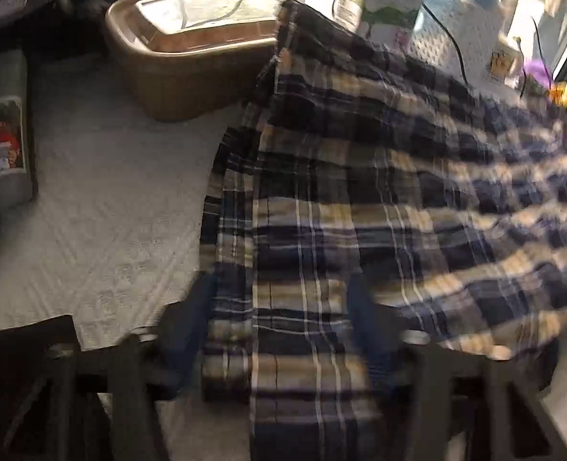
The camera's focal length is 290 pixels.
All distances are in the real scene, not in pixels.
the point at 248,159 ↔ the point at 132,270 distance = 8.5 cm
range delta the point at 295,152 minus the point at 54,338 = 6.8 cm
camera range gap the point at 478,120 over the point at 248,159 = 5.3 cm
